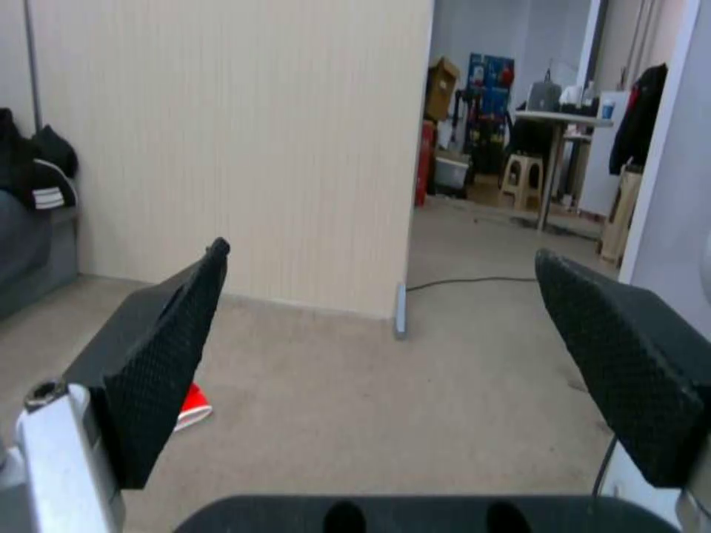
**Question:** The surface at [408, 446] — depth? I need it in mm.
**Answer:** 818 mm

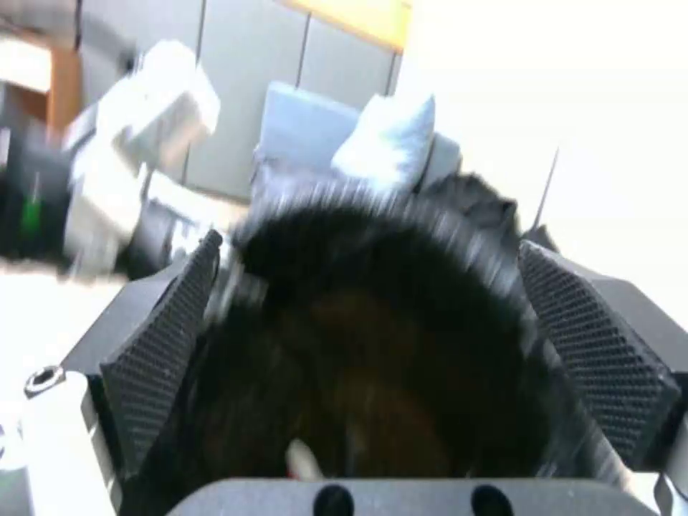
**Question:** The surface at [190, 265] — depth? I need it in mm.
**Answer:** 100 mm

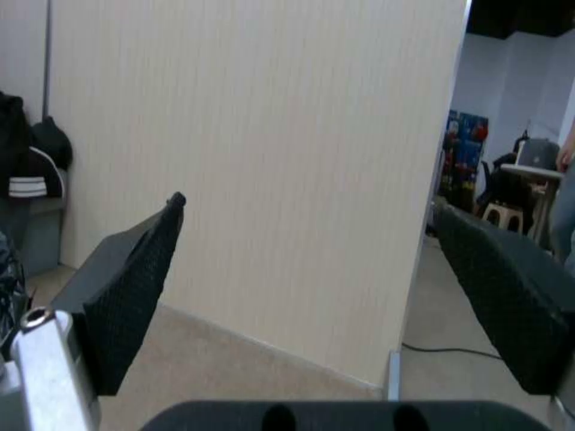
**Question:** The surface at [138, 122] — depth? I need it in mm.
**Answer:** 957 mm

